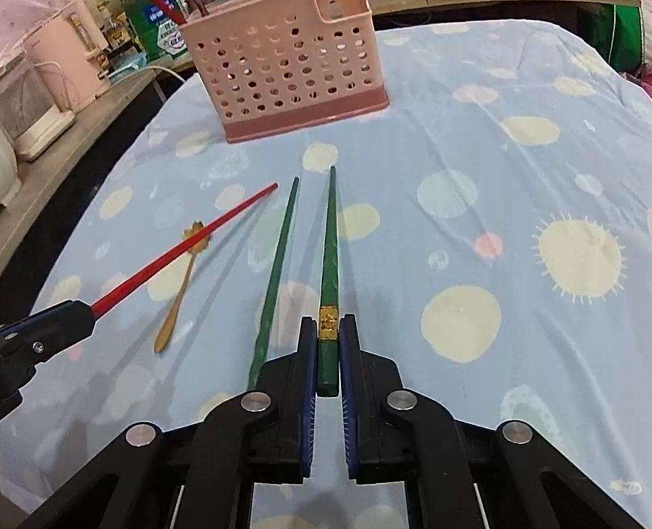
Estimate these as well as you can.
The estimated distance from the pink holder @ (285, 56) to the spot at (555, 160) is twenty-six centimetres.
Looking at the spot at (555, 160) and the pink holder @ (285, 56), what sits nearer the lens is the spot at (555, 160).
Seen from the camera, of the spot at (314, 296) and the spot at (29, 72) the further one is the spot at (29, 72).
The spot at (493, 240) lies at roughly twenty-two centimetres from the camera.
As for the spot at (150, 401) and the spot at (525, 158), the farther away is the spot at (525, 158).
Measured from the camera, the spot at (79, 325) is thirteen centimetres away.
The direct distance between the spot at (493, 240) and the spot at (79, 325) works out to twenty-four centimetres.
Taking depth into account, the spot at (150, 401) and the spot at (314, 296) are thirteen centimetres apart.
